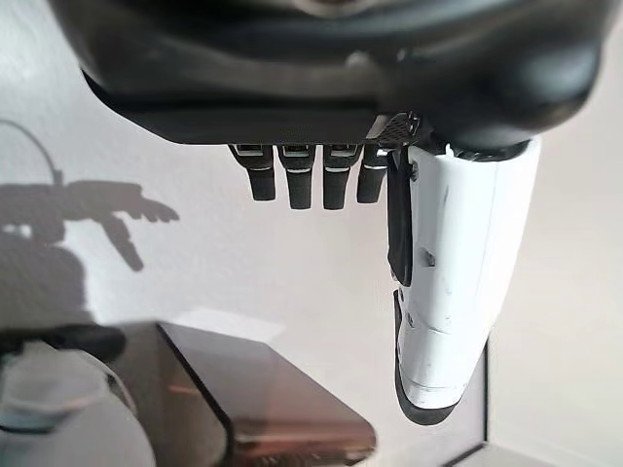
Between the surface at 114,268 and the surface at 204,296, the greater distance from the camera belongs to the surface at 204,296.
Between the surface at 109,261 and the surface at 479,452, the greater distance from the camera belongs to the surface at 479,452.
Between the surface at 589,130 and the surface at 143,233, the greater distance from the camera belongs to the surface at 589,130.
The distance from the surface at 479,452 to the surface at 107,329 is 161.6 cm.
From the viewpoint of this photo, the surface at 107,329 is 56.5 cm away.
